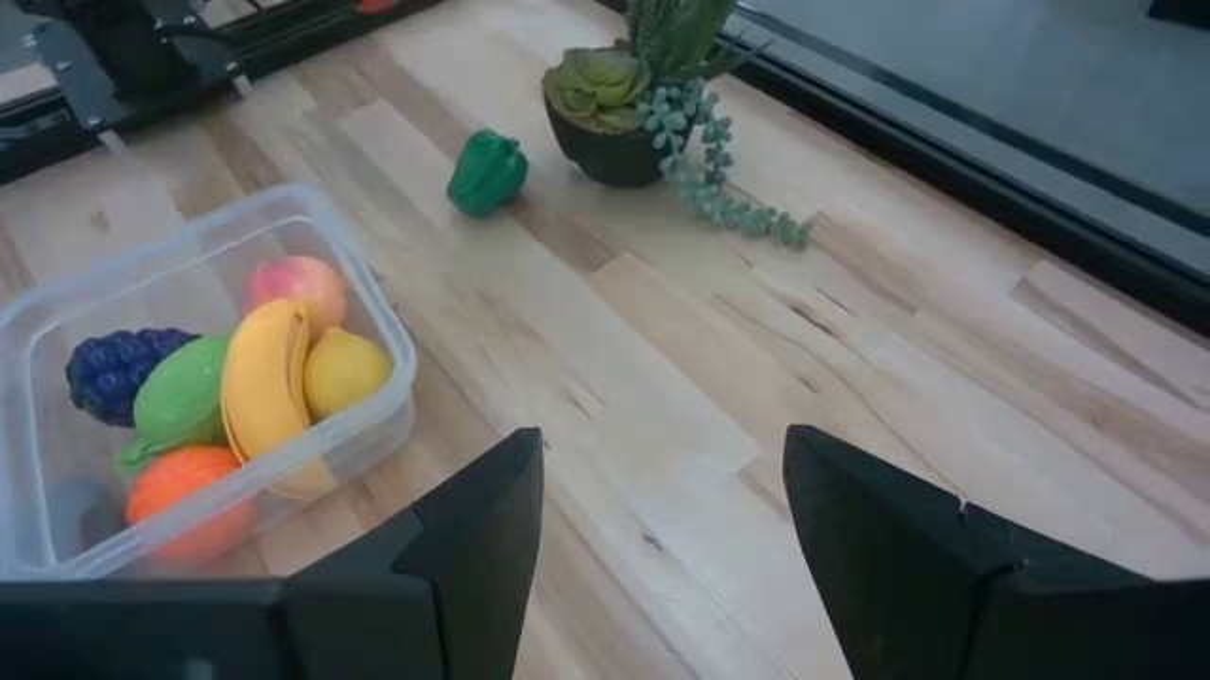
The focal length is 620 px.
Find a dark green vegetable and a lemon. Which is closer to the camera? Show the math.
Dark green vegetable: at (494, 167), depth ≈ 38.8 cm
Lemon: at (346, 374), depth ≈ 29.7 cm
Compare the depths: 29.7 < 38.8
Answer: lemon
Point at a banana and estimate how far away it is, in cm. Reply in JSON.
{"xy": [267, 418], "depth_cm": 27.5}
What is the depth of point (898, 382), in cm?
32.4
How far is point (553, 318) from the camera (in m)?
0.361
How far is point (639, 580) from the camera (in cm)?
27.3
